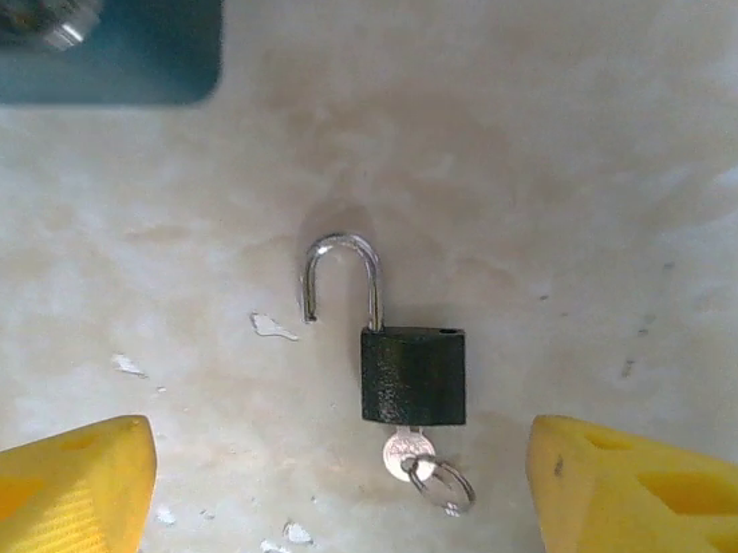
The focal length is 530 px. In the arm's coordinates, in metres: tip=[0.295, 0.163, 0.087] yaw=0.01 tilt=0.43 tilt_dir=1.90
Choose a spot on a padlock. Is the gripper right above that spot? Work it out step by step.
Padlock: at (413, 366)
Where the gripper would land: (370, 351)
Error right in the picture ≈ 0.012 m
Error up in the picture ≈ -0.004 m
Picture right, in the arm's axes = (cos(yaw), sin(yaw)) = (cos(0.01), sin(0.01)) = (1.000, 0.010)
Picture up, in the arm's axes = (-sin(yaw), cos(yaw)) = (-0.010, 1.000)
Move = error right × picture right + error up × picture up = 0.012 × (1.000, 0.010) + (-0.004) × (-0.010, 1.000) = (0.012, -0.004) m
Goal = tip + move = (0.295, 0.163) + (0.012, -0.004) = (0.307, 0.159) m
Length of the move = √(0.012² + (-0.004)²) = 0.013 m
Lined up (within 0.02 m)? 0.013 < 0.02, so yes
